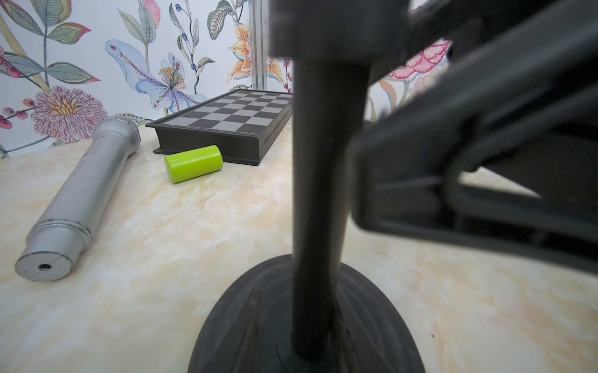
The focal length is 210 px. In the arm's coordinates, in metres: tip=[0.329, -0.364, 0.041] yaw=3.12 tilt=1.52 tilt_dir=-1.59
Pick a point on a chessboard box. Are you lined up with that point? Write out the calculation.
Chessboard box: pixel (258, 112)
Where the gripper would land if lowered straight down: (293, 346)
Gap right in the picture ~ -0.067 m
Gap up in the picture ~ 0.322 m
Picture right, in the arm's axes = (cos(yaw), sin(yaw)) = (cos(3.12), sin(3.12)) = (-1.000, 0.022)
Picture up, in the arm's axes = (-sin(yaw), cos(yaw)) = (-0.022, -1.000)
Move = gap right * picture right + gap up * picture up = -0.067 * (-1.000, 0.022) + 0.322 * (-0.022, -1.000) = (0.060, -0.323) m
Goal = tip + move = (0.329, -0.364) + (0.060, -0.323) = (0.389, -0.687) m
Length of the move = sqrt(0.060**2 + (-0.323)**2) = 0.329 m
Lined up (within 0.02 m)? 0.329 >= 0.02, so no
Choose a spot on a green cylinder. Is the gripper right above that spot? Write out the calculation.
Green cylinder: pixel (192, 163)
Where the gripper would land if lowered straight down: (293, 346)
Gap right in the picture ~ -0.116 m
Gap up in the picture ~ 0.155 m
Picture right, in the arm's axes = (cos(yaw), sin(yaw)) = (cos(3.12), sin(3.12)) = (-1.000, 0.022)
Picture up, in the arm's axes = (-sin(yaw), cos(yaw)) = (-0.022, -1.000)
Move = gap right * picture right + gap up * picture up = -0.116 * (-1.000, 0.022) + 0.155 * (-0.022, -1.000) = (0.113, -0.158) m
Goal = tip + move = (0.329, -0.364) + (0.113, -0.158) = (0.442, -0.522) m
Length of the move = sqrt(0.113**2 + (-0.158)**2) = 0.194 m
Lined up (within 0.02 m)? 0.194 >= 0.02, so no
